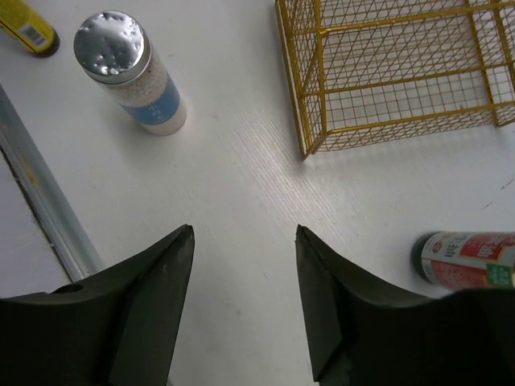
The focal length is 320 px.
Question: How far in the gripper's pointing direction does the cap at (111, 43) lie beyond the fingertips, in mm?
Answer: 167

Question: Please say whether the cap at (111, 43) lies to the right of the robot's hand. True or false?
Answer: False

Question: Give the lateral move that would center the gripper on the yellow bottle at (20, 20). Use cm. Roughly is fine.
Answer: 26 left

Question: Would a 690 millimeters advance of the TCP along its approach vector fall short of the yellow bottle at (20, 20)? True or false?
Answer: False

